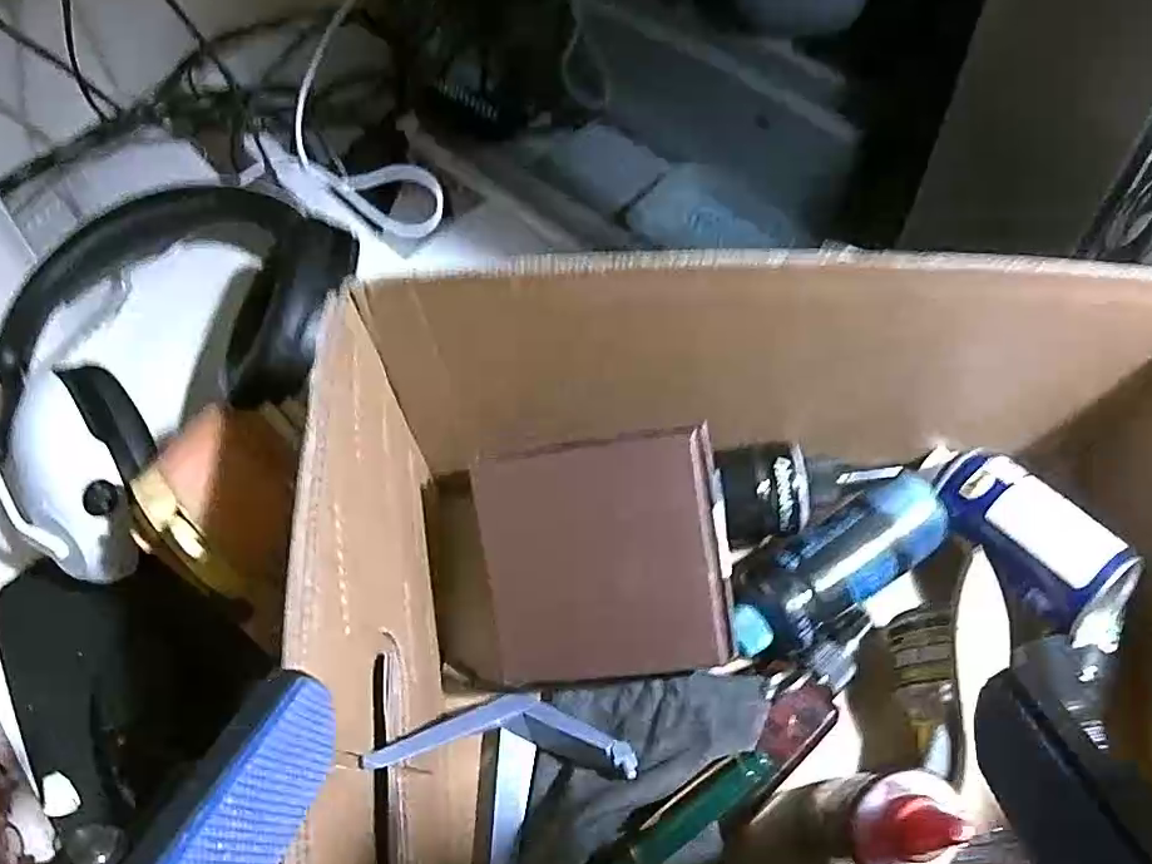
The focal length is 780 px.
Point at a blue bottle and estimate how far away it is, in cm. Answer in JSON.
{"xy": [806, 581], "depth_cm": 29.8}
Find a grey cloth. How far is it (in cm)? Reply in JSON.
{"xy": [681, 722], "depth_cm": 26.6}
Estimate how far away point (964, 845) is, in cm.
24.8
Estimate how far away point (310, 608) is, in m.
0.174
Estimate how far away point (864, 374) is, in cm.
28.0
